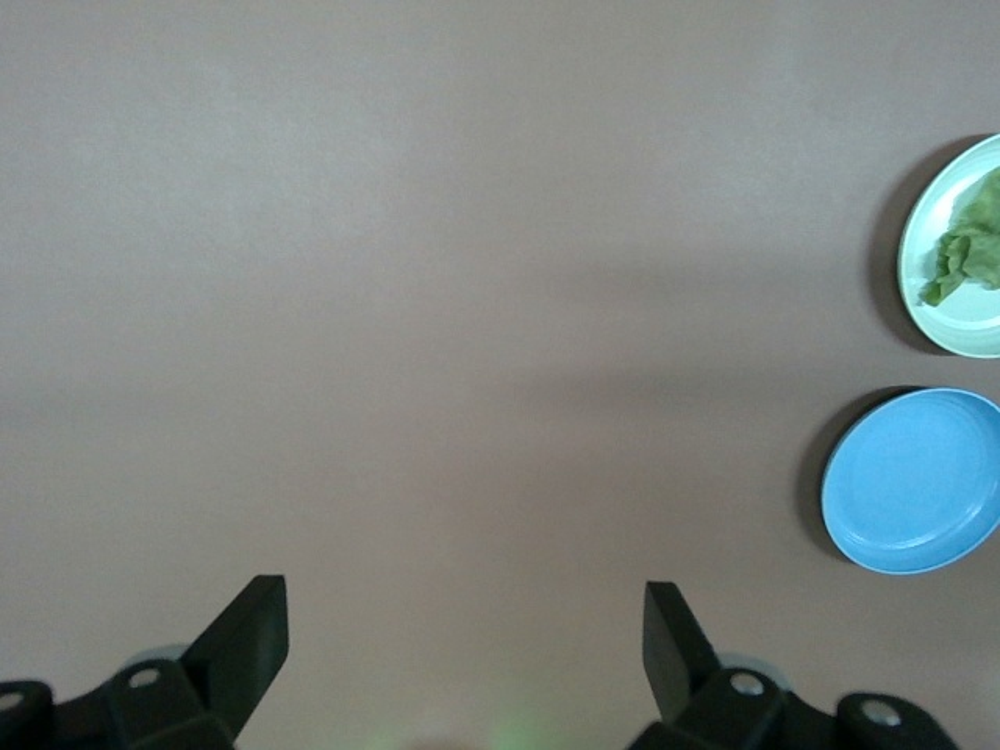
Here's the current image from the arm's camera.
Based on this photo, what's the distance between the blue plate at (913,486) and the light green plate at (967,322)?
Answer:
0.169 meters.
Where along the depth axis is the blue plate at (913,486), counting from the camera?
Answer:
0.607 meters.
